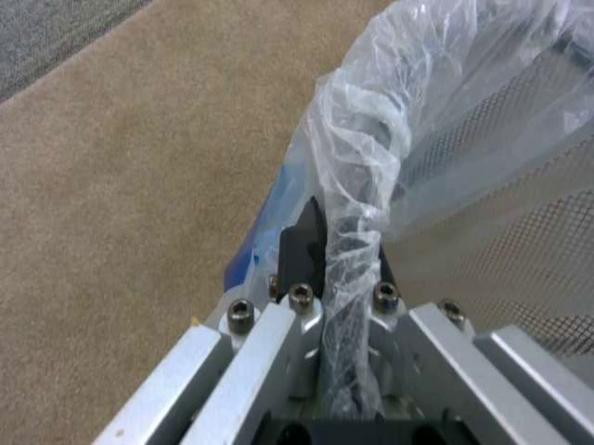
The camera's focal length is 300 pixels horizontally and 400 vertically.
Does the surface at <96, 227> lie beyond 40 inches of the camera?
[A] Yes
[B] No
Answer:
[B]
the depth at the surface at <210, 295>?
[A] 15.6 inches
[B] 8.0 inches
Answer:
[A]
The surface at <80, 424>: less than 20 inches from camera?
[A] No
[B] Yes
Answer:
[B]
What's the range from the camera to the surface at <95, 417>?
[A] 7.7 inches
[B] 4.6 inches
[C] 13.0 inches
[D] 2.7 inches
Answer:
[C]
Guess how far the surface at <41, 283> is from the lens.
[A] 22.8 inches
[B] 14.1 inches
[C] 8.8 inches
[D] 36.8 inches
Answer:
[B]
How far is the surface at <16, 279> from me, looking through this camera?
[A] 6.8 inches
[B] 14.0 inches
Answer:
[B]
